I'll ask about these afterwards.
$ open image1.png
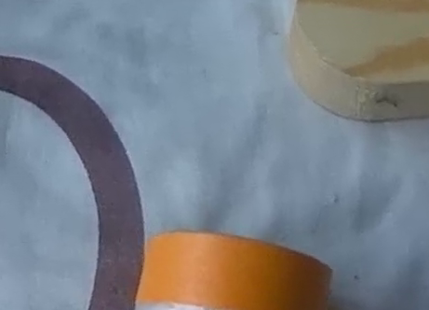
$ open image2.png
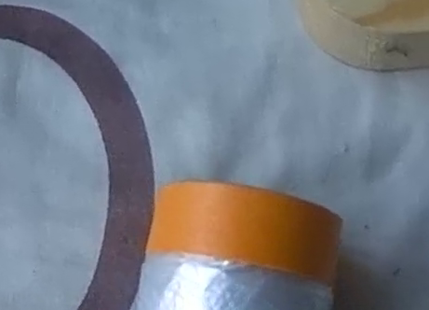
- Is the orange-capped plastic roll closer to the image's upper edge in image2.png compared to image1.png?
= yes
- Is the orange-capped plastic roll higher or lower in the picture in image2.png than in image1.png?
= higher
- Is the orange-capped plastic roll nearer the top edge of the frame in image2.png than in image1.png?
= yes
